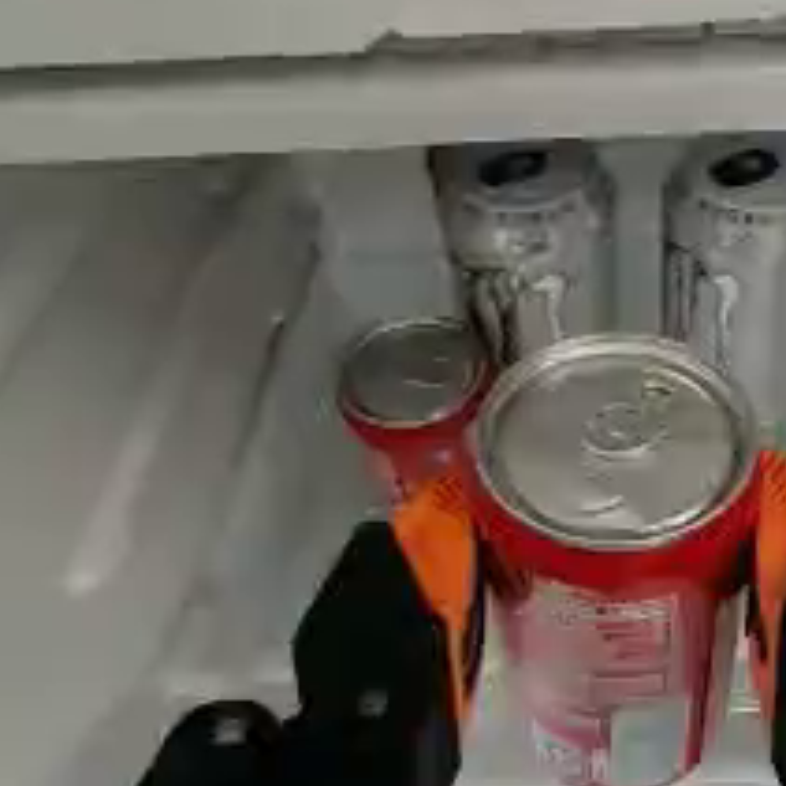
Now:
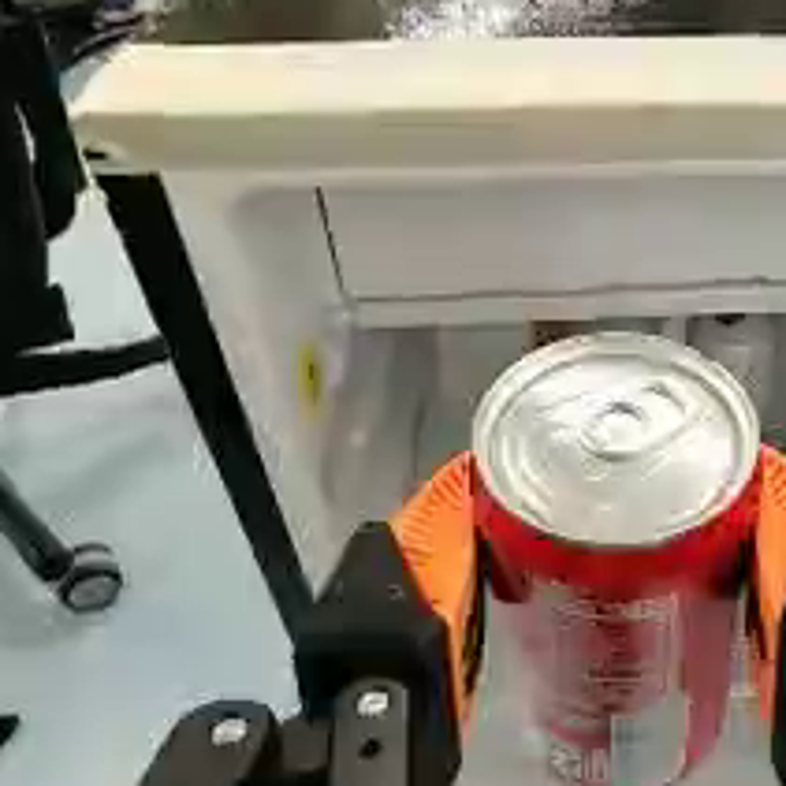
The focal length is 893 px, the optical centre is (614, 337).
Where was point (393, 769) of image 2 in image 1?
on the gripper
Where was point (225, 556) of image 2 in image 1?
hidden
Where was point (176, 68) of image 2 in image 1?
out of view
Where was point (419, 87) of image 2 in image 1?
out of view
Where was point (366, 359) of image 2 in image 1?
out of view
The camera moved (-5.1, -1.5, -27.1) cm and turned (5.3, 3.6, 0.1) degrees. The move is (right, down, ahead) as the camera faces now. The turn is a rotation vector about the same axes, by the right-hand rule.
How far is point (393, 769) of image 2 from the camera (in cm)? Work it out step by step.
Same point in image 1: it moves with the camera, so can't triangulate
Estimated depth ≈ 11.8 cm
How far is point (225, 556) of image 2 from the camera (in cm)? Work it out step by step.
Same point in image 1: hidden, so can't triangulate
Estimated depth ≈ 108.1 cm
